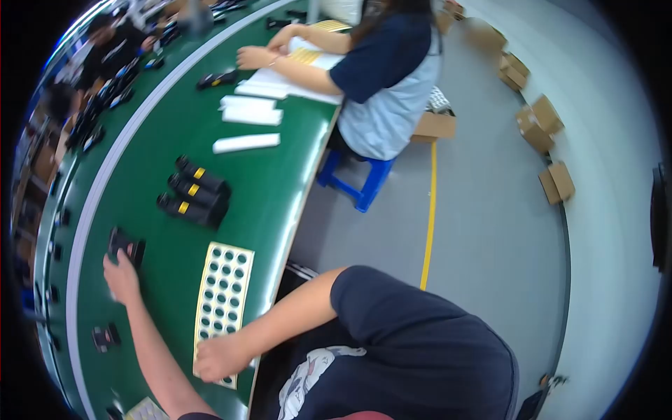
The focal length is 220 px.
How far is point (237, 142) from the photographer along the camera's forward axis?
462 millimetres

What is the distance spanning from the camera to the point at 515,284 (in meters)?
1.12

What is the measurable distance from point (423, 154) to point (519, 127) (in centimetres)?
176.9

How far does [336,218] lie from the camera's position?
4.089 ft

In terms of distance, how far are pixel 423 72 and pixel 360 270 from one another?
542 mm

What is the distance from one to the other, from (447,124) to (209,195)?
186.8 centimetres

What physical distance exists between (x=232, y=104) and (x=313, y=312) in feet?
1.89

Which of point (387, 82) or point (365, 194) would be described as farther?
point (365, 194)

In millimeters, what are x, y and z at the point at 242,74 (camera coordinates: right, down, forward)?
(-338, -502, 573)

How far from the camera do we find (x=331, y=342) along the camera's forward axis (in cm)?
43.4

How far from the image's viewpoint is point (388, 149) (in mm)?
746

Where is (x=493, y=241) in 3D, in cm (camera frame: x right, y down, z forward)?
(111.1, 17.1, 124.6)

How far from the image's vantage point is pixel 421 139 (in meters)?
1.58

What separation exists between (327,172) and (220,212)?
862 millimetres

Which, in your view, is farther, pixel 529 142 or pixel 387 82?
pixel 529 142

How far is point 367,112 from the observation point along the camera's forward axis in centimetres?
64.1

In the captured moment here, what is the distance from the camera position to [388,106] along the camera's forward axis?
606 millimetres

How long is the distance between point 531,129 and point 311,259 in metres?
3.00

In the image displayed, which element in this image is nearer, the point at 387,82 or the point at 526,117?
the point at 387,82

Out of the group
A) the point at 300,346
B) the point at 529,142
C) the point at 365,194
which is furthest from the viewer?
the point at 529,142

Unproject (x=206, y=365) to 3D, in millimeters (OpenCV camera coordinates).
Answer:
(-240, 270, 265)

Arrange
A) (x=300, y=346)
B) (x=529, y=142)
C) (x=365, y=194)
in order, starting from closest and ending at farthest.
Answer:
(x=300, y=346)
(x=365, y=194)
(x=529, y=142)

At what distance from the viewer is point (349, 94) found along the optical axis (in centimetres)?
51.7
